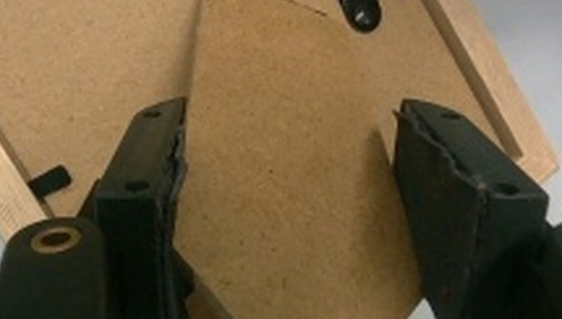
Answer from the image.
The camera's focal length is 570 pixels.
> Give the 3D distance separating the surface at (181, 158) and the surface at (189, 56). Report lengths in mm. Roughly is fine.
39 millimetres
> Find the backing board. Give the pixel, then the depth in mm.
(43, 37), 100 millimetres
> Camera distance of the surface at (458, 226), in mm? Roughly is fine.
75 millimetres
